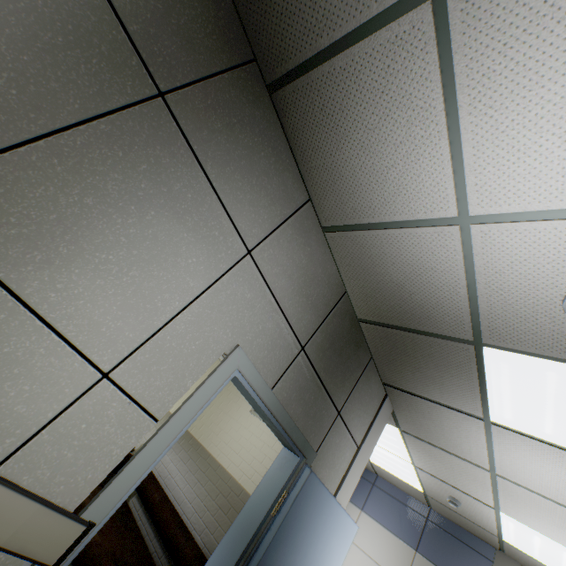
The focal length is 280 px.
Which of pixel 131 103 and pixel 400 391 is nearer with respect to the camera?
pixel 131 103

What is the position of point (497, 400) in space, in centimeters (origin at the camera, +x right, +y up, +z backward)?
(171, -94, -226)

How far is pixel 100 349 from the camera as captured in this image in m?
1.28

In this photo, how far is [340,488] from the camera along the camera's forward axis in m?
2.77

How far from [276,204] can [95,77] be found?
1.10 m

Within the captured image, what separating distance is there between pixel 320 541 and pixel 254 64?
3589 millimetres

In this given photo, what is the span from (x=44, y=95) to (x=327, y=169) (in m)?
1.44

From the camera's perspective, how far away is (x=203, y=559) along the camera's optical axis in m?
2.75

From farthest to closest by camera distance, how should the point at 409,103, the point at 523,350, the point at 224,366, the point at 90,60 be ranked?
the point at 523,350 > the point at 224,366 > the point at 409,103 > the point at 90,60

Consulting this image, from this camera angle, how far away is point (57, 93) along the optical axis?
3.63 feet

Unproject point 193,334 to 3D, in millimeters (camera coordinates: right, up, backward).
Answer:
(-504, -291, -1590)

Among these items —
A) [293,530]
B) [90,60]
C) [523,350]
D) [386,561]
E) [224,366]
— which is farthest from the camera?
[386,561]

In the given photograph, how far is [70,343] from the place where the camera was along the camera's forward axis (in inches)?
47.4

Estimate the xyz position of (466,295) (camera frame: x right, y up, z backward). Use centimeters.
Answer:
(119, -8, -183)

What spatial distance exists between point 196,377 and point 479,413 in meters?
2.47

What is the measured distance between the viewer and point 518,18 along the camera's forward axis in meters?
1.00

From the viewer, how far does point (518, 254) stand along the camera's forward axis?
58.4 inches

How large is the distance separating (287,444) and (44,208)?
2196 millimetres

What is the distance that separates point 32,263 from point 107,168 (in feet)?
1.62

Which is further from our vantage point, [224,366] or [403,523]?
[403,523]

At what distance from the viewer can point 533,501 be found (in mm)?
2857

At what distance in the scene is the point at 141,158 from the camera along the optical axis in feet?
4.37
